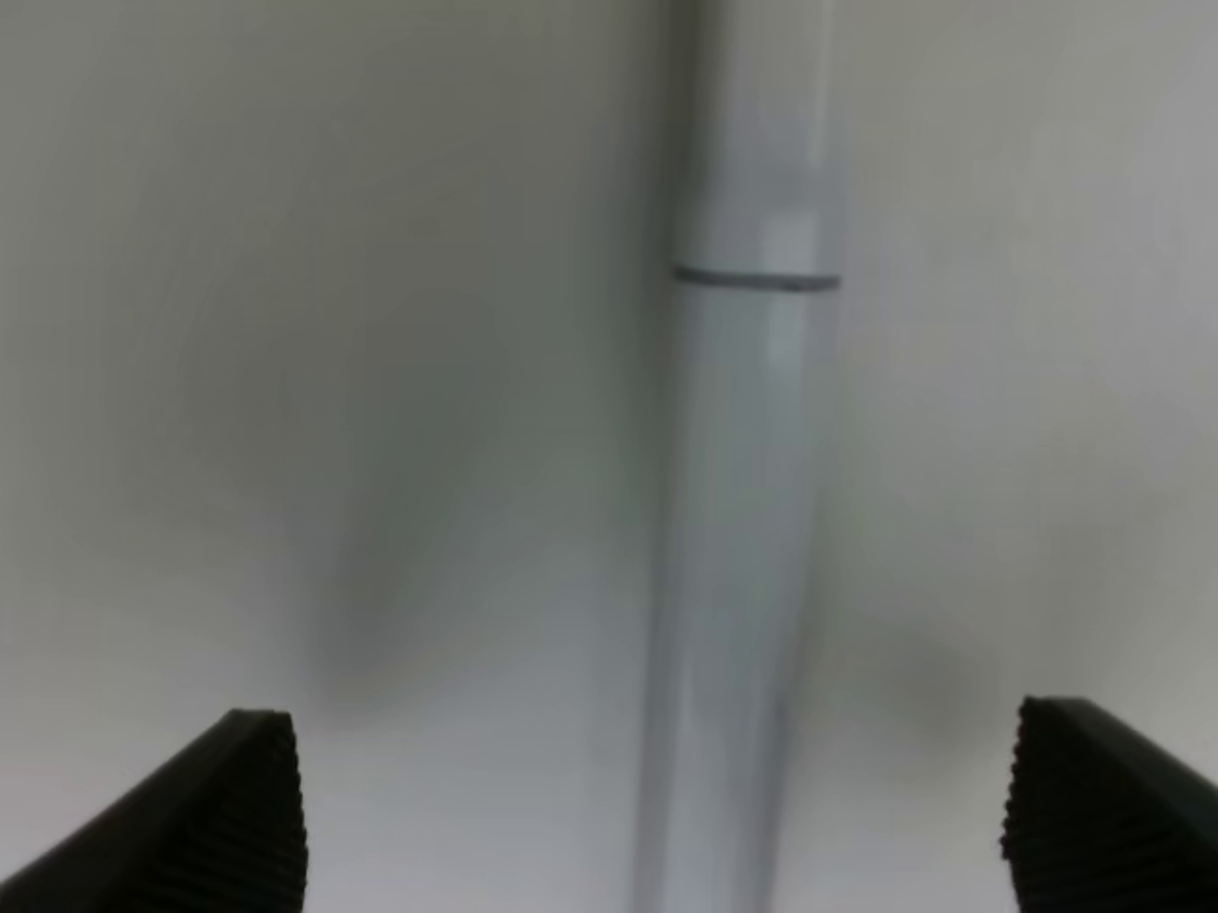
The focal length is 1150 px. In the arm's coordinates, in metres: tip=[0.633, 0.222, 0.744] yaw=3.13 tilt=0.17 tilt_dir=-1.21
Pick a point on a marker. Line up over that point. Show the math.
Marker: at (743, 571)
Where the gripper would land: (652, 728)
Error right in the image ≈ 0.010 m
Error up in the image ≈ 0.018 m
Image right, in the arm's axes = (cos(yaw), sin(yaw)) = (cos(3.13), sin(3.13)) = (-1.000, 0.012)
Image up, in the arm's axes = (-sin(yaw), cos(yaw)) = (-0.012, -1.000)
Move = error right · image right + error up · image up = 0.010 · (-1.000, 0.012) + 0.018 · (-0.012, -1.000) = (-0.010, -0.018) m
New position = tip + move = (0.633, 0.222) + (-0.010, -0.018) = (0.623, 0.204) m
Length of the move = √((-0.010)² + (-0.018)²) = 0.021 m
Lined up to begin with (within 0.02 m)? 0.021 ≥ 0.02, so no
